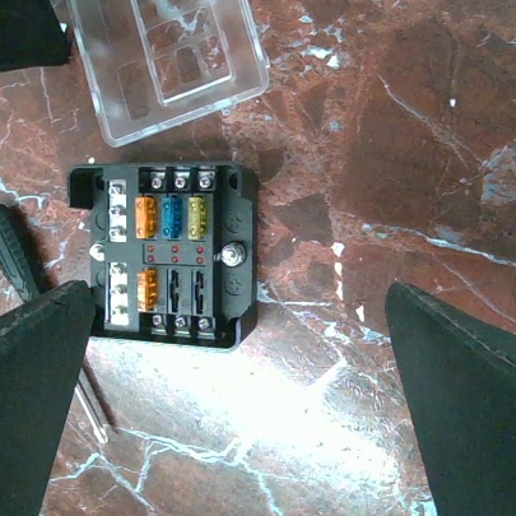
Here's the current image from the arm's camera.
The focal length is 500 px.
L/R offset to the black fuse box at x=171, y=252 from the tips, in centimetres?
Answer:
Estimate: 2.7 centimetres to the left.
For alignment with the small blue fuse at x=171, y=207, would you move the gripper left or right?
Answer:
Left!
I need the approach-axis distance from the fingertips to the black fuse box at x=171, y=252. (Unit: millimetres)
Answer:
Approx. 61 millimetres.
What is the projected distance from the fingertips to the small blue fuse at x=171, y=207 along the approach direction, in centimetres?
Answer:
About 7.1 centimetres.
